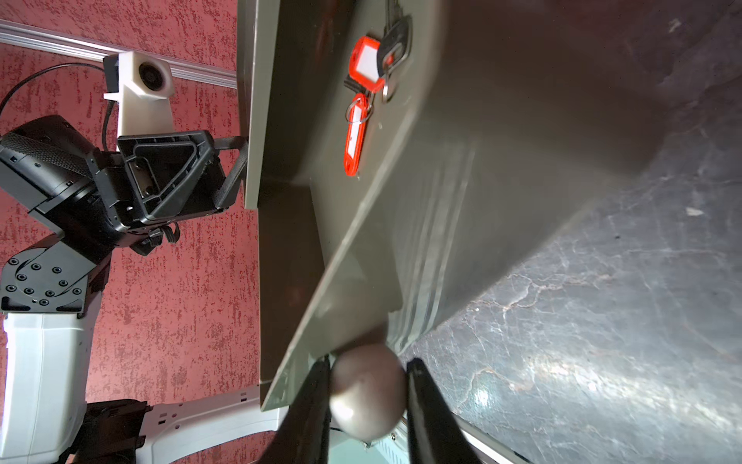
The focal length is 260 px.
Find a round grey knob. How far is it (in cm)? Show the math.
Location: (365, 387)
Endpoints: (330, 391), (405, 393)
Span in the image = sqrt((405 - 330)**2 + (393 - 391)**2) = 75 px
Physical span ~ 2.4 cm
Depth = focal length * physical span / span in the image = 260 * 2.4 / 75 = 8.3 cm
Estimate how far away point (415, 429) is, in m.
0.07
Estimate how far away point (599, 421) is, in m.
0.19
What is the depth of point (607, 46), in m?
0.18
